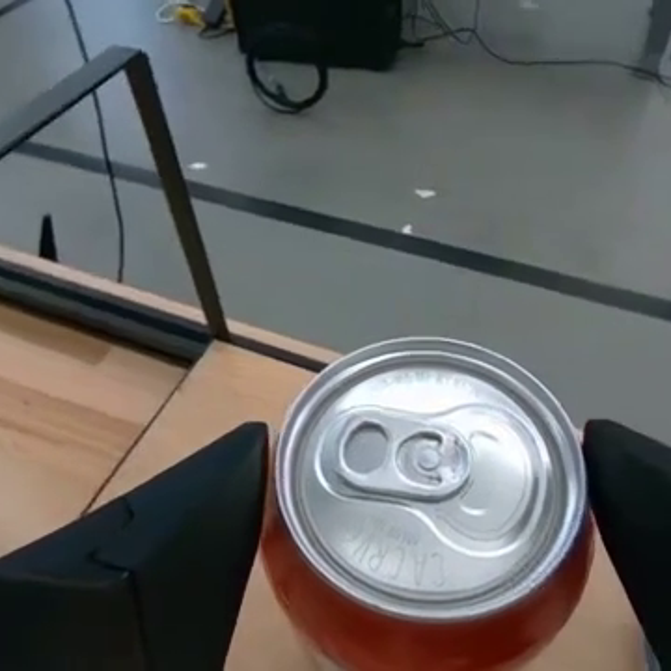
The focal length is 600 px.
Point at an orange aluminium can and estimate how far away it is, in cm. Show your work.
Position in the image: (427, 541)
Endpoints: (271, 504), (586, 504)
Size in pixels = 586 - 271 = 315 px
Physical size ≈ 5.3 cm
Depth = focal length · physical size / size in pixels = 600 · 5.3 / 315 = 10.1 cm
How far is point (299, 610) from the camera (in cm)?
10.1
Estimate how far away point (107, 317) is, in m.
0.330
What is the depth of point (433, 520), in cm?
10.0
